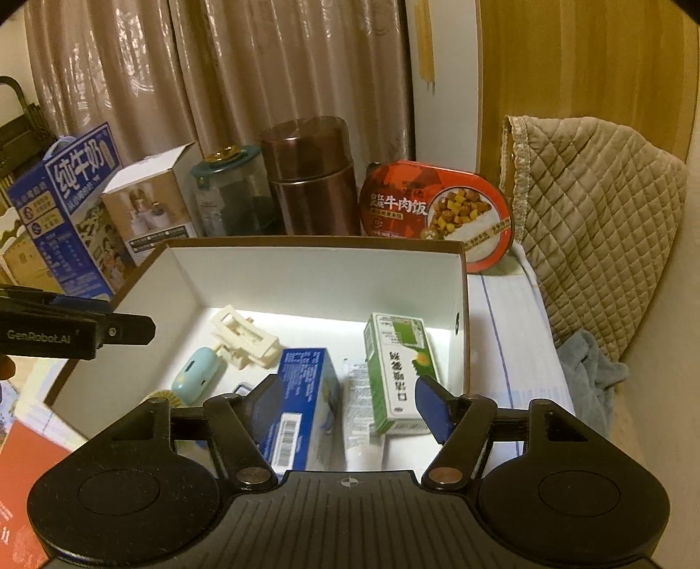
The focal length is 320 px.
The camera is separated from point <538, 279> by 471 mm.
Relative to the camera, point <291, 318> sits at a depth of 392 mm.
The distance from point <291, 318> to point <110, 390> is 233 mm.
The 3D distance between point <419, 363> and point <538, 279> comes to 323 mm.
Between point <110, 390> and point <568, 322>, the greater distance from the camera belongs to point <568, 322>.
